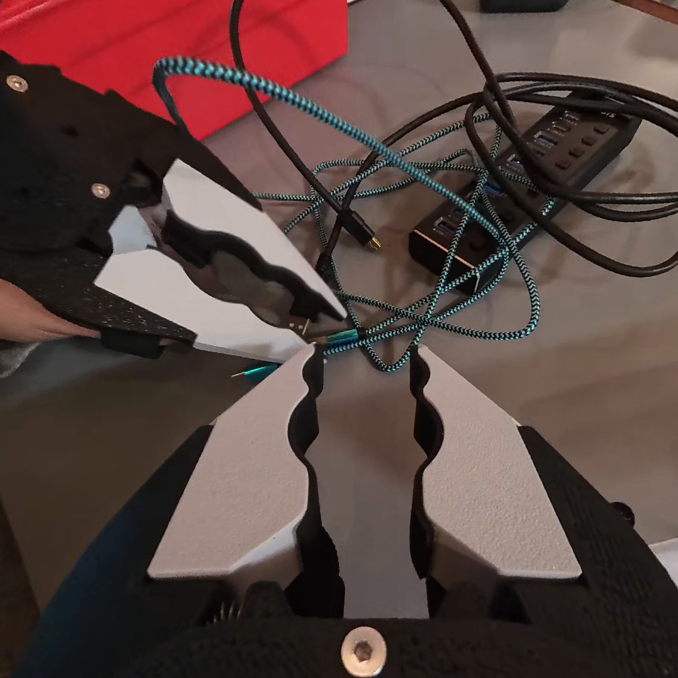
Question: distance camera the point at (574, 165)
[inches]
Answer: Approx. 9.2 inches.

Question: Nearer to camera: the point at (87, 281), or the point at (33, 414)?
Answer: The point at (87, 281).

Question: Where along the depth axis is the point at (356, 122), counting from the camera, in inches?
Answer: Approx. 12.8 inches.

Question: Does the gap between the lens and the point at (378, 75) exceed 7 inches? Answer yes or no.
Answer: Yes.

Question: Can you measure the point at (378, 75) to the point at (480, 2), in inches?
Answer: Approx. 5.4 inches.

Question: What depth would a depth sensor at the camera report for the point at (480, 2), in inches?
Answer: Approx. 15.4 inches.

Question: What's the camera depth reading for the point at (521, 23), in inches?
Answer: Approx. 14.3 inches.

